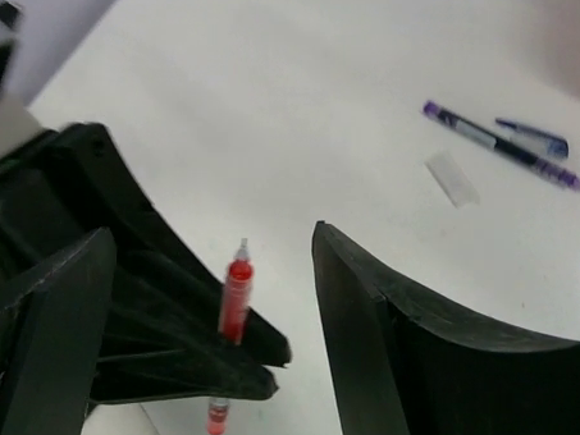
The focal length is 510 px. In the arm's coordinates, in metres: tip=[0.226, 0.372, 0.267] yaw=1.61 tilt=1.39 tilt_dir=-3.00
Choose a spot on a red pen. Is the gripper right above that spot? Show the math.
Red pen: pixel (241, 270)
Where the gripper would land: (393, 349)
Gap right in the picture ≈ -0.005 m
Gap up in the picture ≈ -0.002 m
Picture right, in the arm's axes = (cos(yaw), sin(yaw)) = (cos(1.61), sin(1.61)) = (-0.039, 0.999)
Picture up, in the arm's axes = (-sin(yaw), cos(yaw)) = (-0.999, -0.039)
Move = gap right × picture right + gap up × picture up = -0.005 × (-0.039, 0.999) + (-0.002) × (-0.999, -0.039) = (0.002, -0.005) m
New position = tip + move = (0.226, 0.372) + (0.002, -0.005) = (0.228, 0.367) m
Distance to move = √(0.002² + (-0.005)²) = 0.005 m
Lined up (within 0.02 m)? 0.005 < 0.02, so yes
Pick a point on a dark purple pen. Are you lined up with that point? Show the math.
Dark purple pen: pixel (544, 168)
Where the gripper would land: (393, 349)
Gap right in the picture ≈ 0.115 m
Gap up in the picture ≈ 0.102 m
Picture right, in the arm's axes = (cos(yaw), sin(yaw)) = (cos(1.61), sin(1.61)) = (-0.039, 0.999)
Picture up, in the arm's axes = (-sin(yaw), cos(yaw)) = (-0.999, -0.039)
Move = gap right × picture right + gap up × picture up = 0.115 × (-0.039, 0.999) + 0.102 × (-0.999, -0.039) = (-0.106, 0.111) m
New position = tip + move = (0.226, 0.372) + (-0.106, 0.111) = (0.120, 0.483) m
Distance to move = √((-0.106)² + 0.111²) = 0.153 m
Lined up (within 0.02 m)? 0.153 ≥ 0.02, so no
